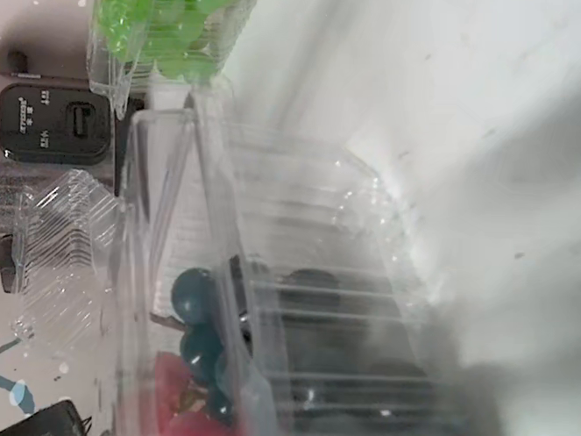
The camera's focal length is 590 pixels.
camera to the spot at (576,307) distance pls The camera is separated from the spot at (576,307) by 4.7 inches.
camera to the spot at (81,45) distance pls The camera is separated from the spot at (81,45) by 24.0 inches.
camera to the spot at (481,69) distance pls The camera is separated from the spot at (481,69) by 5.6 inches.
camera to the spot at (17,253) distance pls The camera is separated from the spot at (17,253) by 21.0 inches.
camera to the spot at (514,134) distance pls The camera is separated from the spot at (514,134) by 5.3 inches.
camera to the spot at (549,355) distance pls The camera is separated from the spot at (549,355) by 4.9 inches.
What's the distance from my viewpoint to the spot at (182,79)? In camera coordinates, the spot at (182,79) has a depth of 14.2 inches.
